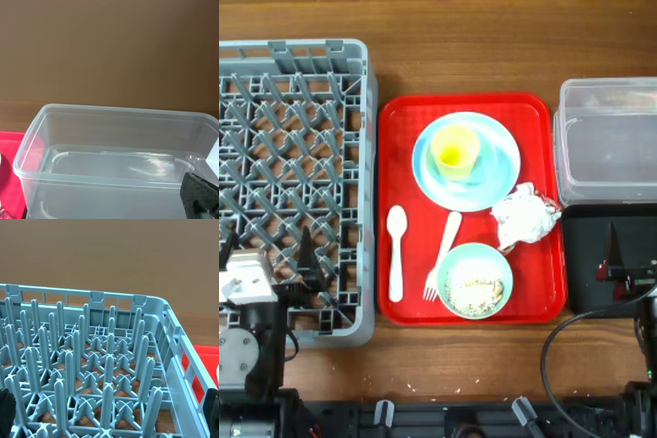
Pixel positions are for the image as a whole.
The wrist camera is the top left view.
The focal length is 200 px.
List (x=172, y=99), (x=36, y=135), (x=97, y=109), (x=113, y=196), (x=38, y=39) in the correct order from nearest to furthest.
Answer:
(x=113, y=196)
(x=36, y=135)
(x=97, y=109)
(x=38, y=39)
(x=172, y=99)

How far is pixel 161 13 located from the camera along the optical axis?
0.53 meters

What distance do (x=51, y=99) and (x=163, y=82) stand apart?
1.129 ft

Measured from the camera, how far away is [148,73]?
0.59m

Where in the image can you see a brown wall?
(75,49)

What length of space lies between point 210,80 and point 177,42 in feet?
0.52

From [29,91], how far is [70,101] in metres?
0.13

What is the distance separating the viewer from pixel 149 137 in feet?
1.28

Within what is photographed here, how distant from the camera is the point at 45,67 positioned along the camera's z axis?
559 millimetres

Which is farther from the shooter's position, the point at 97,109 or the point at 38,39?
the point at 38,39

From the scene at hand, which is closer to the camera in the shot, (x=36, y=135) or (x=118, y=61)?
(x=36, y=135)

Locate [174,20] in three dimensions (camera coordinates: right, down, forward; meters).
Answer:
(0.169, -0.234, 0.537)

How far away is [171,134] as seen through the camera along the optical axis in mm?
390

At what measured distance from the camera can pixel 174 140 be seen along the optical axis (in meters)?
0.40

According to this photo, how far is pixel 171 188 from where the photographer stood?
0.709ft

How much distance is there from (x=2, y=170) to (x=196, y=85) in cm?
56.2

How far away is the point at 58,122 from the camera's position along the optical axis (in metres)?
0.36

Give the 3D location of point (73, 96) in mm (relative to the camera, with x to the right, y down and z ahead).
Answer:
(-114, -39, 606)
